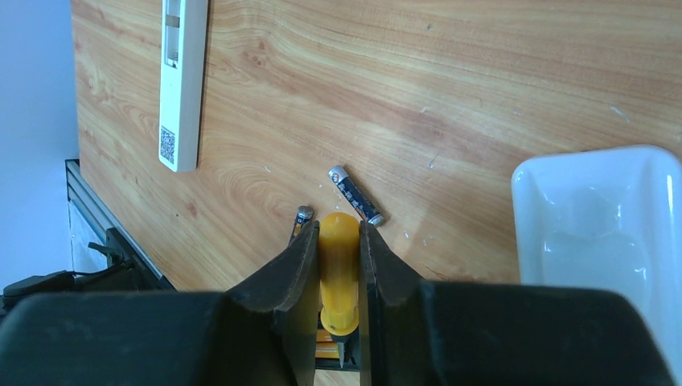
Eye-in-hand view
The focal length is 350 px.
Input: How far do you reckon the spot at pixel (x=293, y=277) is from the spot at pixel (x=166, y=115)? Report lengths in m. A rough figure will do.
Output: approximately 0.26 meters
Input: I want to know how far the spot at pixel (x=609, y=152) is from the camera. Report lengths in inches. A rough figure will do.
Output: approximately 4 inches
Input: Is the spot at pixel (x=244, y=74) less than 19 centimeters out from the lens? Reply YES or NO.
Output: NO
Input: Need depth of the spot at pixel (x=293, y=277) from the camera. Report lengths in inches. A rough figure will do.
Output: approximately 4 inches
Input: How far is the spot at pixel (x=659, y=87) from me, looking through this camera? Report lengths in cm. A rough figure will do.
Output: approximately 11 centimeters
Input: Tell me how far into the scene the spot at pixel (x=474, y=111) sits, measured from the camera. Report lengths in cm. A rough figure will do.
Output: approximately 15 centimeters
